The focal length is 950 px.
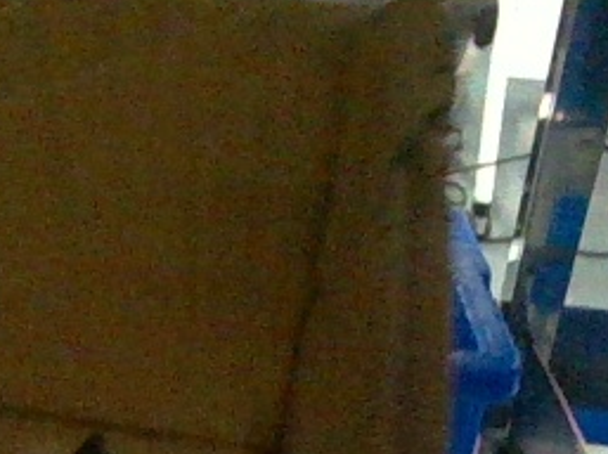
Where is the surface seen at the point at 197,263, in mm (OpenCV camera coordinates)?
(-28, 9, 243)

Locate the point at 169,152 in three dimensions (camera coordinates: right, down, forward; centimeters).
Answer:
(-3.1, -1.7, 21.1)

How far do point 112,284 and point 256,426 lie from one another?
0.279 feet

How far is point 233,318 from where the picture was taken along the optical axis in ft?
0.866

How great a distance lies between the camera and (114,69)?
197 millimetres

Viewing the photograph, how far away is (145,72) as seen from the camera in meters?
0.196

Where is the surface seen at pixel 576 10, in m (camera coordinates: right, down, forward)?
(0.192, -0.155, 0.707)

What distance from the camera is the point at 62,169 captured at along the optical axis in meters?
0.222

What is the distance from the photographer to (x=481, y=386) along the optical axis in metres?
0.392

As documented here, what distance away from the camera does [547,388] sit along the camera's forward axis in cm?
68.6

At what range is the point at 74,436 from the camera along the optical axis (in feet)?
1.230

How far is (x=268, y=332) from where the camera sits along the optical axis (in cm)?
26.9

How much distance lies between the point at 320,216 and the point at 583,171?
0.550 metres

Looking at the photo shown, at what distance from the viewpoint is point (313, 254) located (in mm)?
234
